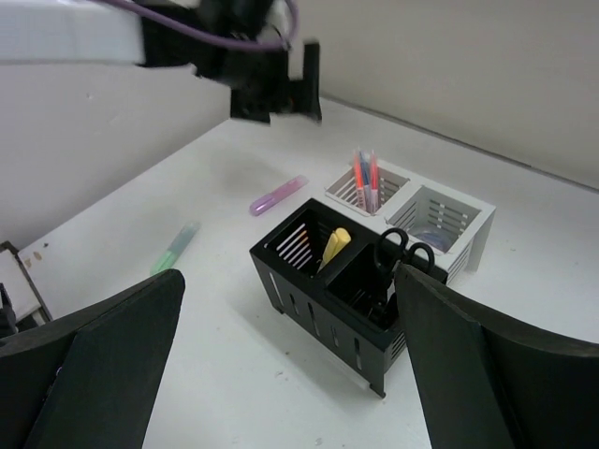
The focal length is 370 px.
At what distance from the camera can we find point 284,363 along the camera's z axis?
461 millimetres

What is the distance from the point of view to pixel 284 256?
45.9 centimetres

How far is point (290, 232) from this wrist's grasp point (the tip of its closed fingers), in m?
0.30

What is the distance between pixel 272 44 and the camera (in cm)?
45.6

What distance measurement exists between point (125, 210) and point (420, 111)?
61.2 centimetres

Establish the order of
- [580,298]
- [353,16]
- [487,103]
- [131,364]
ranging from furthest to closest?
[353,16] > [487,103] > [580,298] > [131,364]

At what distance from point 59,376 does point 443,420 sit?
95mm

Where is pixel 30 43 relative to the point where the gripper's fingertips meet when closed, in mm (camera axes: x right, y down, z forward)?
(-219, -171, 153)

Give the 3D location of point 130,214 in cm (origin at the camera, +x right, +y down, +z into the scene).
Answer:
(-32.6, -2.4, 70.4)

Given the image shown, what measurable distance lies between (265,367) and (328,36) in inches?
26.75

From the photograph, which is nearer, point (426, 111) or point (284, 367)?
point (284, 367)

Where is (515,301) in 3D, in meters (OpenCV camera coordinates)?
(0.271, 0.095, 0.465)

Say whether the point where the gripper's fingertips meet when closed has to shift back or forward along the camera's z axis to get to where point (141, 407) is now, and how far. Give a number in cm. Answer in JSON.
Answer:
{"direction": "back", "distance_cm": 3.9}

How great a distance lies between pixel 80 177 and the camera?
74.5cm

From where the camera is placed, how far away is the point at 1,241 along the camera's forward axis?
69.7 centimetres

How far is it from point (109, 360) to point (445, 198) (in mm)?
409

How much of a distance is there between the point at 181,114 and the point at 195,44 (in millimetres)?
494

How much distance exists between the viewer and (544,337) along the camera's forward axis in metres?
0.08

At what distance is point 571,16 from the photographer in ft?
1.56

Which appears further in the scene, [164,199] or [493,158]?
[164,199]

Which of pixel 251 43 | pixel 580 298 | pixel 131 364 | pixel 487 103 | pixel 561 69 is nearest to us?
pixel 131 364

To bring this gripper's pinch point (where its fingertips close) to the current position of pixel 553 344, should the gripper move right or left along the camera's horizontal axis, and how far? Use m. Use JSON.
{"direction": "right", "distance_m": 0.053}

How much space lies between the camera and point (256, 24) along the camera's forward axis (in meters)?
0.41

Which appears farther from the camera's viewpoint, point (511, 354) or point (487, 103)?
point (487, 103)

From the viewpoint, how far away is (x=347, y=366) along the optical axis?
44.5 cm

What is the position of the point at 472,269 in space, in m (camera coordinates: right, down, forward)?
(0.231, 0.058, 0.498)

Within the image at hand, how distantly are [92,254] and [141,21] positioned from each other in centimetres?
44.8
